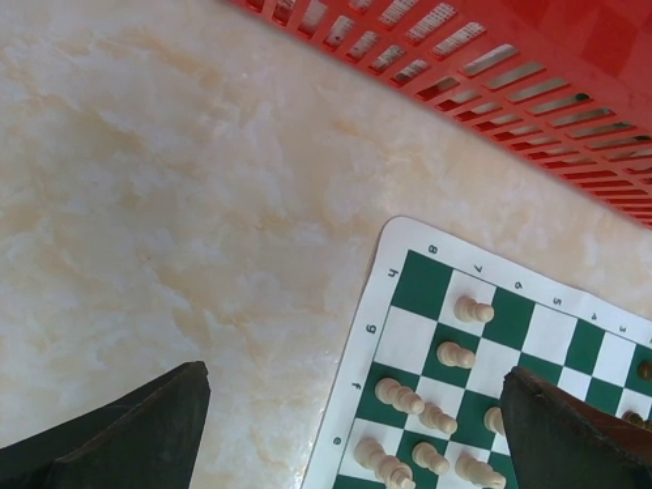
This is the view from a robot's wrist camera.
1. After exchanging the two side halves of this picture, would the left half contain the part of the board at <586, 345>?
yes
2. Scanning sideways across the image, starting from which edge, left or right, would the board at <586, 345> turn up later?
left
